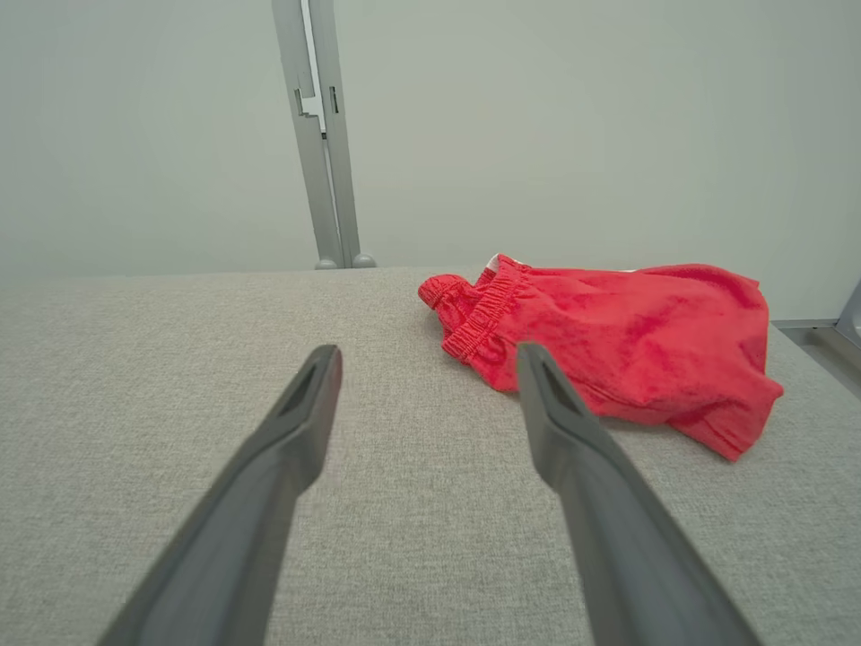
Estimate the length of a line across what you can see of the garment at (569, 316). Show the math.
True size ≈ 19.5 cm
Endpoints: (433, 276), (766, 376)
Size in pixels = √((766 - 433)² + (376 - 276)²) = 348 px
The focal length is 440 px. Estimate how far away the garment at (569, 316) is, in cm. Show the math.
Depth = focal length × true size / size in pixels = 440 × 19.5 / 348 = 24.7 cm
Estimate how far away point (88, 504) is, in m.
0.214
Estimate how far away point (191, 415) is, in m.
0.259
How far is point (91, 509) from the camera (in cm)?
21.2
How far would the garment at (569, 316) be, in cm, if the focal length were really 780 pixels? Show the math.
Depth = focal length × true size / size in pixels = 780 × 19.5 / 348 = 43.7 cm
